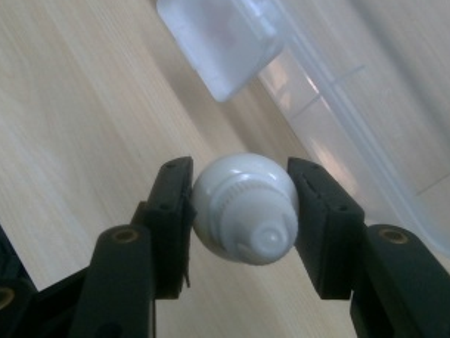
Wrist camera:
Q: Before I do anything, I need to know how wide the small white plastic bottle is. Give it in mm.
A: 27mm
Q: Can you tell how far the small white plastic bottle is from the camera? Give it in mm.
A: 77mm
